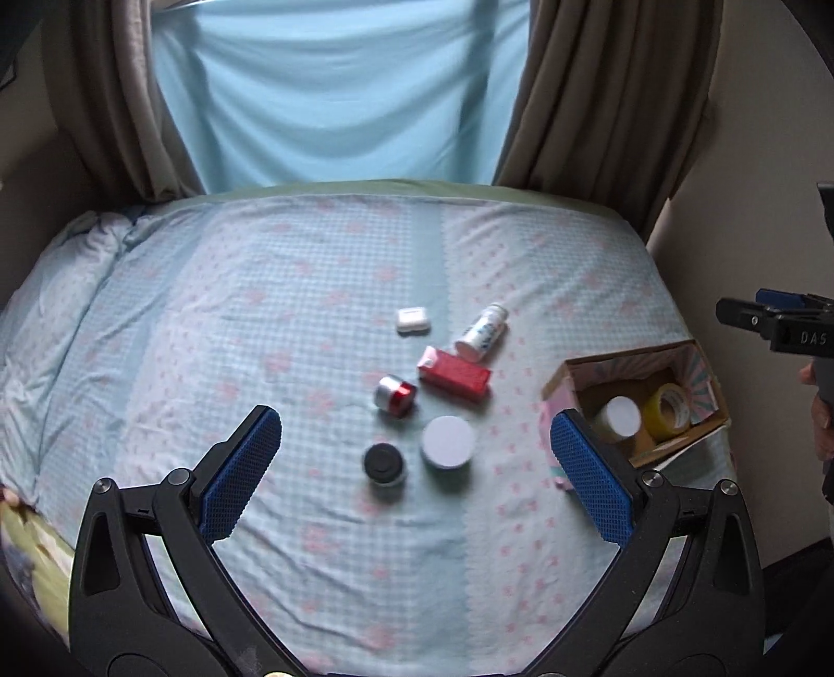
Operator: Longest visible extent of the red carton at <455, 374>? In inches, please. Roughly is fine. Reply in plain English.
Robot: The actual length of the red carton at <455, 374> is close to 4 inches.
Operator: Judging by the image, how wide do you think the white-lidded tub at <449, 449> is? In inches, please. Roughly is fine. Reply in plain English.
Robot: The breadth of the white-lidded tub at <449, 449> is about 3 inches.
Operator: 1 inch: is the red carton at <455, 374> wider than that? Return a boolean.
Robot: True
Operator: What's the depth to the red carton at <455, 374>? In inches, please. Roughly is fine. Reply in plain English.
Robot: The red carton at <455, 374> sits 18 inches from the camera.
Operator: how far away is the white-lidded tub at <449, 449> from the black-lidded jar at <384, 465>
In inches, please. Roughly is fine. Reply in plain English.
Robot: As the crow flies, the black-lidded jar at <384, 465> to the white-lidded tub at <449, 449> is 3 inches.
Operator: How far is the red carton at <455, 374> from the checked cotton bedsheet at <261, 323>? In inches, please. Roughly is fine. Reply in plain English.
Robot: The direct distance between the red carton at <455, 374> and the checked cotton bedsheet at <261, 323> works out to 14 inches.
